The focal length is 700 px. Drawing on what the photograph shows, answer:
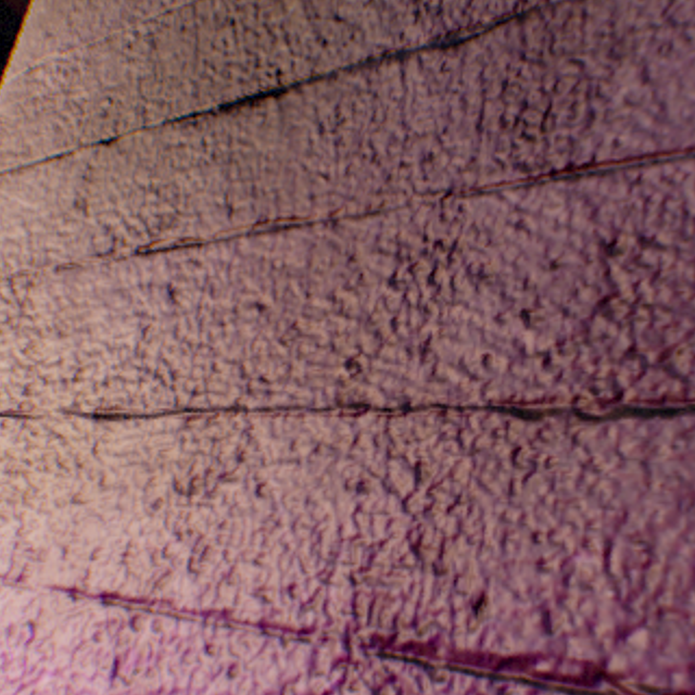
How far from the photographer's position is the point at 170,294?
5.56 ft

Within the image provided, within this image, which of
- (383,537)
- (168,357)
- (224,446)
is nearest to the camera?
(383,537)

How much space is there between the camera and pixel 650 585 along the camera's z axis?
2.73 ft

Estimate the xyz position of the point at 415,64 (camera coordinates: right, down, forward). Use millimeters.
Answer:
(154, -577, 1499)

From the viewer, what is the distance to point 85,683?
138cm

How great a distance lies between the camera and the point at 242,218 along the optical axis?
5.40 ft

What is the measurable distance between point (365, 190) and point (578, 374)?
0.63 meters

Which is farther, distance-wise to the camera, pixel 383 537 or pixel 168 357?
pixel 168 357

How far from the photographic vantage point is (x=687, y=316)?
0.95 m

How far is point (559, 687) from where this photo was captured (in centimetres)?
85

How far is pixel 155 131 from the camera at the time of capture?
2.01m

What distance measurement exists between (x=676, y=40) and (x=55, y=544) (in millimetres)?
1571

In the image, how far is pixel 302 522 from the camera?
1.21m

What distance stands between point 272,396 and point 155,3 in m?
1.48

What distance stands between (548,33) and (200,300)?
2.94 feet

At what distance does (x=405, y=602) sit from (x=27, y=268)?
1.57 meters

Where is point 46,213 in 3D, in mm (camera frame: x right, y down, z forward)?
(-827, -361, 2185)

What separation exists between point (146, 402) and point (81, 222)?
0.70 m

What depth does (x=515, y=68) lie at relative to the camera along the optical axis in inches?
52.3

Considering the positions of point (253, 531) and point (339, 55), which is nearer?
point (253, 531)

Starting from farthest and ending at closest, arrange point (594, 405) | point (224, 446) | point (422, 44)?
point (422, 44) > point (224, 446) > point (594, 405)

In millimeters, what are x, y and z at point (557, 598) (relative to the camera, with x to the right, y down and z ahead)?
(290, 348, 898)

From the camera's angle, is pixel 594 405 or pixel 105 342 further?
pixel 105 342
